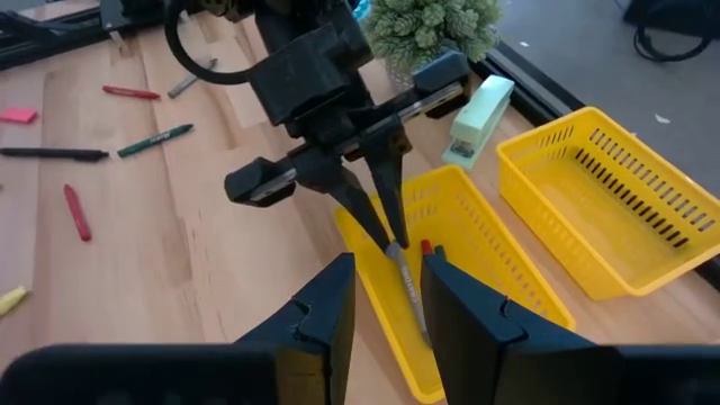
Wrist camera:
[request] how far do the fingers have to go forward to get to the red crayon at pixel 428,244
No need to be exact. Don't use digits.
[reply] Nineteen centimetres.
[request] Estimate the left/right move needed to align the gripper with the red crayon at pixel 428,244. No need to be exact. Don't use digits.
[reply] Right by five centimetres.
